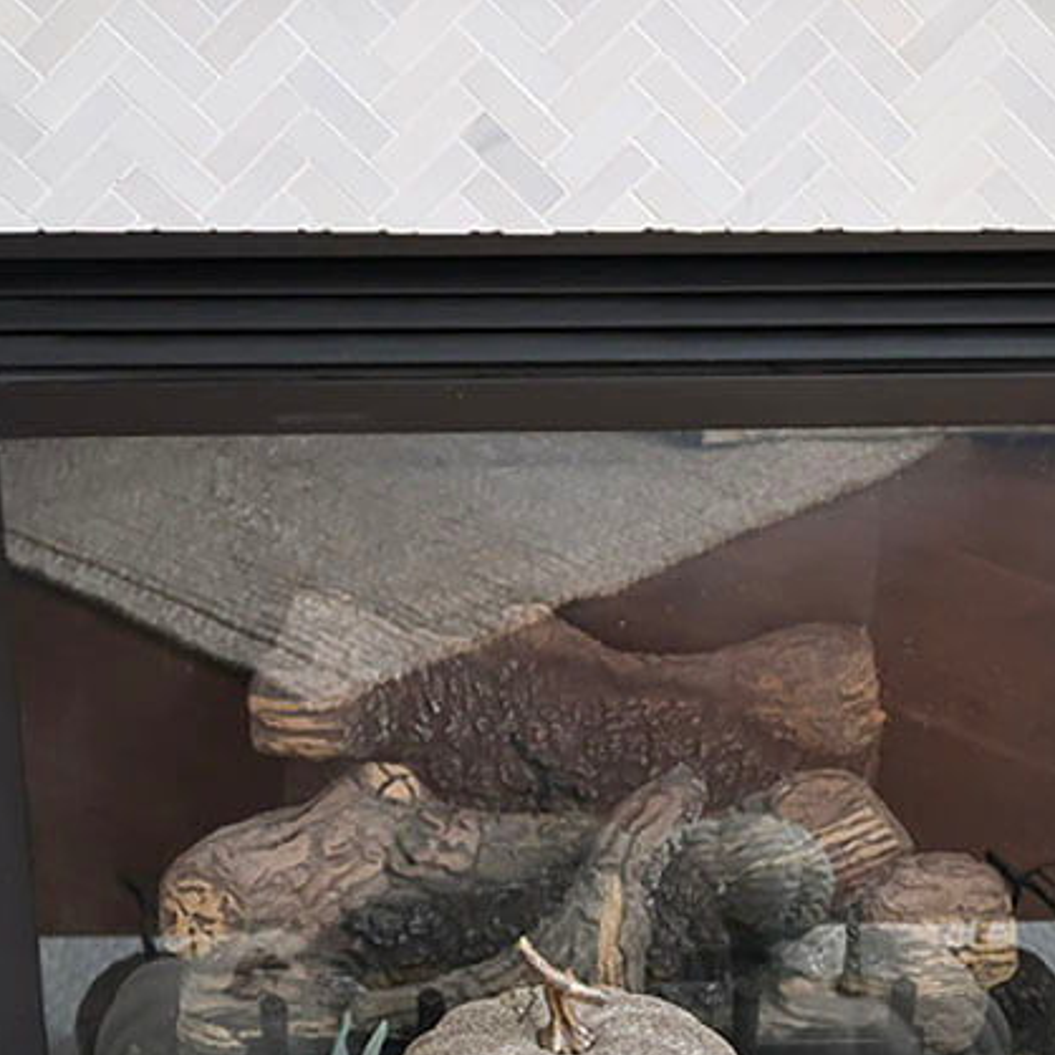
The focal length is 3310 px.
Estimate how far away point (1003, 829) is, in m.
2.35
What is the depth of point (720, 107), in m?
2.11
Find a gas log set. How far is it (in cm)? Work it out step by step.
Location: (591, 869)
Edges: (160, 884), (1000, 877)
Size in pixels = sqrt((1000 - 160)^2 + (884 - 877)^2) = 840 px
Physical size ≈ 59.5 cm
Distance from the camera = focal length * physical size / size in pixels = 3310 * 59.5 / 840 = 234.5 cm
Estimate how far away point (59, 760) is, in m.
2.29
